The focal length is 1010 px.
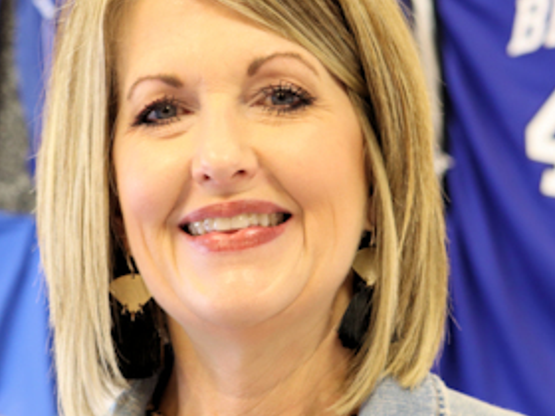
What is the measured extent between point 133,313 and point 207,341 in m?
0.15

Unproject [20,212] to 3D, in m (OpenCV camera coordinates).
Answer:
(-0.62, 0.01, 2.42)

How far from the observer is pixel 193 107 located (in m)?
1.04

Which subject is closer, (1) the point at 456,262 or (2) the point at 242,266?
(2) the point at 242,266

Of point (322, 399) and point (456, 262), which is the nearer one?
point (322, 399)

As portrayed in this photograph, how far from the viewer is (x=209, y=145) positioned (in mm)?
984

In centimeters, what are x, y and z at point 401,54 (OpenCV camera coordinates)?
(13, -16, 107)

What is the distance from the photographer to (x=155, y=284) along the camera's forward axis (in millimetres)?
1049

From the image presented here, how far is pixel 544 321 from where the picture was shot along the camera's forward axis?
2.19m

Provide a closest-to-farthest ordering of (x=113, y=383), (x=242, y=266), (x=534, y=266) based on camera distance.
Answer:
(x=242, y=266) < (x=113, y=383) < (x=534, y=266)

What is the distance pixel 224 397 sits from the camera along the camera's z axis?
43.1 inches

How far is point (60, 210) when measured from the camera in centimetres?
114

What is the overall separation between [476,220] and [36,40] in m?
1.11

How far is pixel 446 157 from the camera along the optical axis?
2.21m

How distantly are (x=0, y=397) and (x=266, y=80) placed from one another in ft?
5.12

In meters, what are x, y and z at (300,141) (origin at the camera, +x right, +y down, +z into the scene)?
(0.02, -0.07, 1.00)

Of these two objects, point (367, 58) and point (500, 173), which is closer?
point (367, 58)

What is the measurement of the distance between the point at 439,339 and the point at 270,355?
197 millimetres

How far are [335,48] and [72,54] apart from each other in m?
0.30

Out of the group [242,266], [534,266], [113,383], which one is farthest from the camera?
[534,266]

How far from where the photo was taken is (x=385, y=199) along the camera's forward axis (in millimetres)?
1063

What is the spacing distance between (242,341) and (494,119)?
132 centimetres

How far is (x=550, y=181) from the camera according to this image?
2.20m
